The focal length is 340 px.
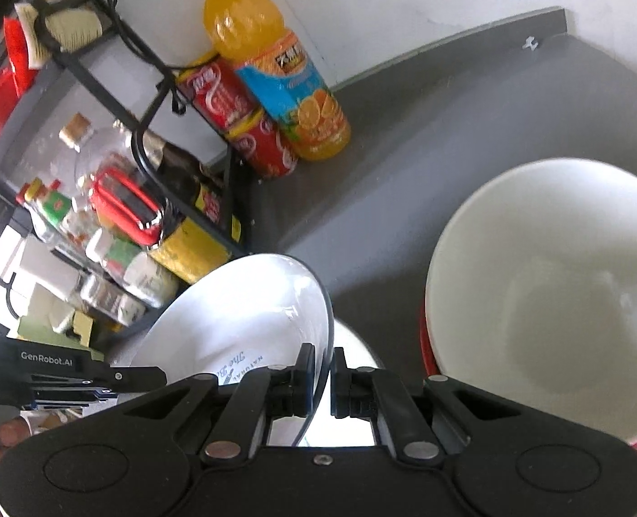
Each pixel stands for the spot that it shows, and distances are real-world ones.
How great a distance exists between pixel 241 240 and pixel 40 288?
0.41 m

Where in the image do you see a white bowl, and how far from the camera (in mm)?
(558, 299), 182 mm

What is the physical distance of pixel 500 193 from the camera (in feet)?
0.54

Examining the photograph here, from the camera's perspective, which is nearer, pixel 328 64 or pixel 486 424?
pixel 486 424

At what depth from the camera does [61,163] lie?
0.40 meters

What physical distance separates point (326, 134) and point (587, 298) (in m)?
0.33

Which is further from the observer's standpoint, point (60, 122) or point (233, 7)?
point (60, 122)

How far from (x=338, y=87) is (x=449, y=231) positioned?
1.144 feet

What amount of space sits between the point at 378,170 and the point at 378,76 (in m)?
0.16

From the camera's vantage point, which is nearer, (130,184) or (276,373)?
(276,373)

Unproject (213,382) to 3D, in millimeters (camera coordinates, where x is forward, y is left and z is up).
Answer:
(83, 28, -33)

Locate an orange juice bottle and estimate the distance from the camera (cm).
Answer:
[282, 78], 32.5 cm

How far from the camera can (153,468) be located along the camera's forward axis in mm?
45

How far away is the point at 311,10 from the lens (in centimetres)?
34.1

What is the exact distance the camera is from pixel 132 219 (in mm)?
301

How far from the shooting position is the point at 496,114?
1.062ft

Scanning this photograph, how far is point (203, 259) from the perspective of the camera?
34.7 centimetres

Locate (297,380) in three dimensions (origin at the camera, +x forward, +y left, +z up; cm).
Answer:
(9.7, 0.6, -3.7)

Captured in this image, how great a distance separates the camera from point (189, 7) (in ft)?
1.00
